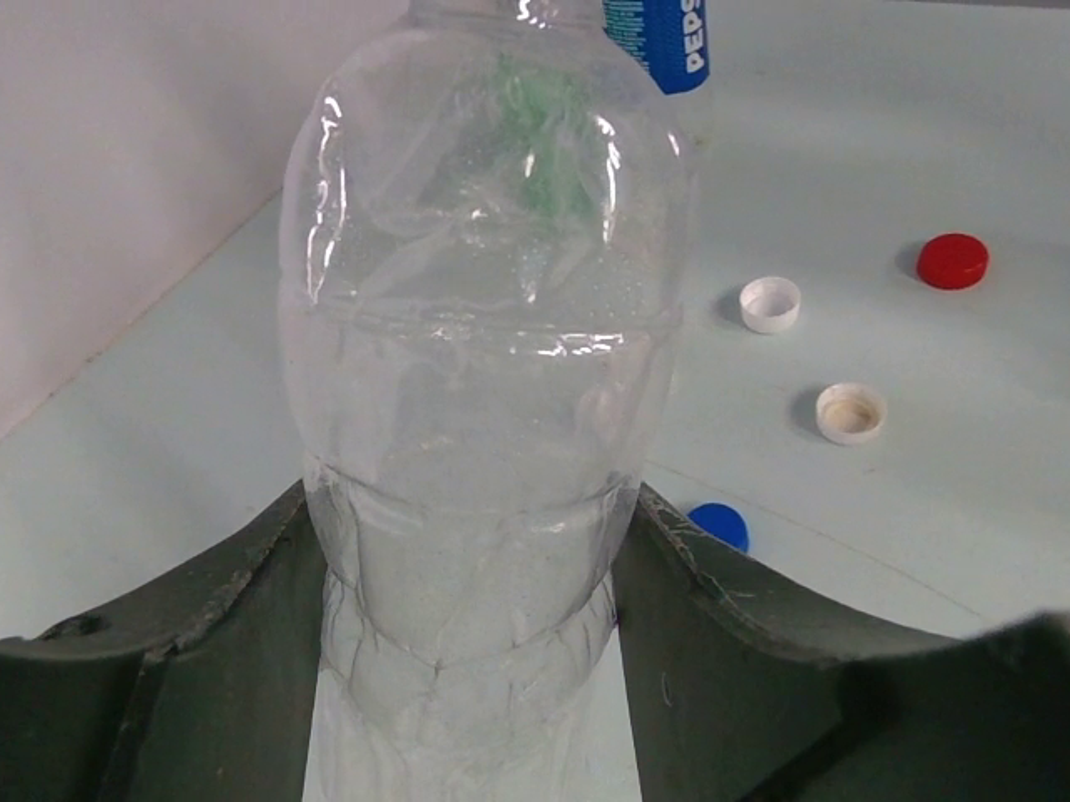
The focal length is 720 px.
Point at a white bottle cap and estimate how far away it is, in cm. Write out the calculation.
Position in the image: (769, 299)
Endpoints: (739, 305), (799, 305)
Size in pixels = 799 - 739 = 60 px
True size ≈ 3.2 cm
Distance from the camera = focal length × true size / size in pixels = 720 × 3.2 / 60 = 38.4 cm
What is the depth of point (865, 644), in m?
0.066
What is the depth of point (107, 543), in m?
0.452
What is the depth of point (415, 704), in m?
0.106
